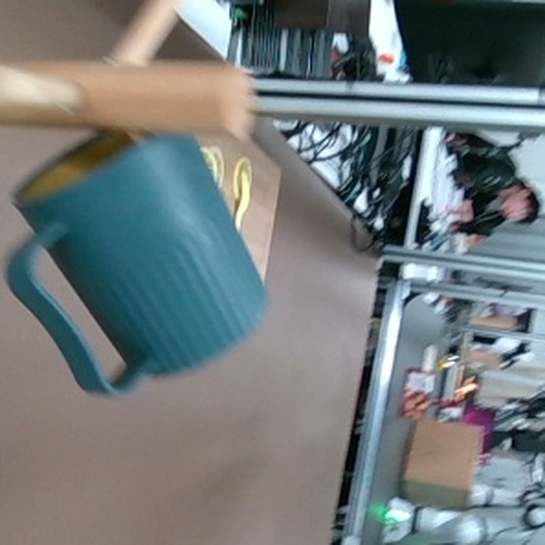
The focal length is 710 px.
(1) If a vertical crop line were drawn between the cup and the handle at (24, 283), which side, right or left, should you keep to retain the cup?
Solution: right
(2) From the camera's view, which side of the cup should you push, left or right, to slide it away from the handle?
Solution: left
